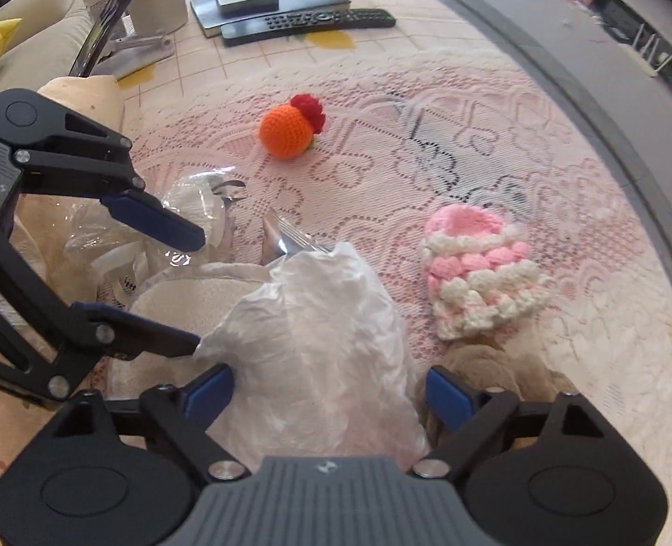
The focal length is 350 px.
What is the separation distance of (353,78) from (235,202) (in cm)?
18.9

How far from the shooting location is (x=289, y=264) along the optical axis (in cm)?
13.8

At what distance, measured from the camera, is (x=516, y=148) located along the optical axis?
0.297 meters

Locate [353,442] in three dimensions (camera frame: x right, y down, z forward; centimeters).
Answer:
(0.7, 6.3, 11.9)

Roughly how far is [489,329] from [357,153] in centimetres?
17.2

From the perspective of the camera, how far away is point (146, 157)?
0.862 ft

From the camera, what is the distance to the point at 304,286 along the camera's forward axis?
0.134 meters

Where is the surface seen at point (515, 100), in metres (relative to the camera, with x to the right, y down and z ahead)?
(0.210, -0.204, 0.333)

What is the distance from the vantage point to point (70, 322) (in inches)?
3.66

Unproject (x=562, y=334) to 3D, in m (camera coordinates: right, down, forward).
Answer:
(0.177, 0.046, 0.228)

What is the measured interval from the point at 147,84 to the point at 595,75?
64.37 inches

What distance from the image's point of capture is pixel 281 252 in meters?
0.191

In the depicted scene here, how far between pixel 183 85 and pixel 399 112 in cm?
22.3

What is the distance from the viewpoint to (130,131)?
275 mm

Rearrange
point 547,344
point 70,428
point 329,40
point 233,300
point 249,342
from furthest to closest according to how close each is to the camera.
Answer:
point 329,40 → point 547,344 → point 233,300 → point 249,342 → point 70,428

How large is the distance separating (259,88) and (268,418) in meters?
0.300

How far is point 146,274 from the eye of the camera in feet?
0.577

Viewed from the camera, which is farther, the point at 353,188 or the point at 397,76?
the point at 397,76

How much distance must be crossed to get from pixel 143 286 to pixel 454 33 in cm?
48.8

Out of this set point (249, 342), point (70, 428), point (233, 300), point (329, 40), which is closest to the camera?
point (70, 428)

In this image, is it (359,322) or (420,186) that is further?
(420,186)

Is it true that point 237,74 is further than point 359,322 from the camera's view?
Yes

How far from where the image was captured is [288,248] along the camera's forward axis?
0.633 feet
